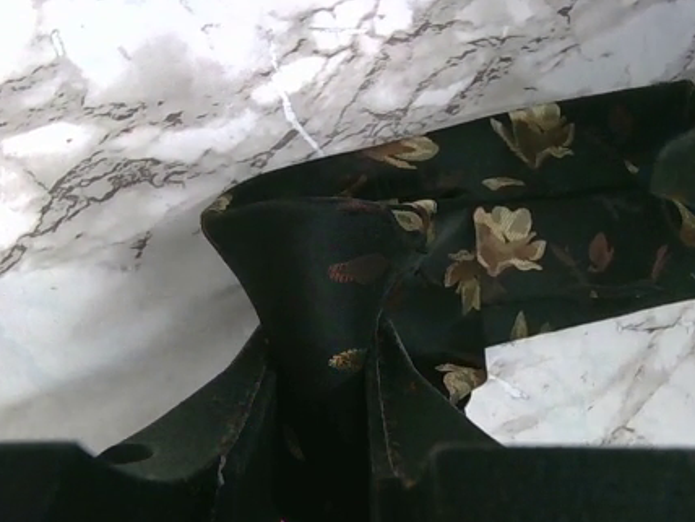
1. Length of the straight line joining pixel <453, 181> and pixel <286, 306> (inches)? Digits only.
3.6
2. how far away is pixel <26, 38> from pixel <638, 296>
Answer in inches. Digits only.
8.1
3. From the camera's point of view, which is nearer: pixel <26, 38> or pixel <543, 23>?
pixel <26, 38>
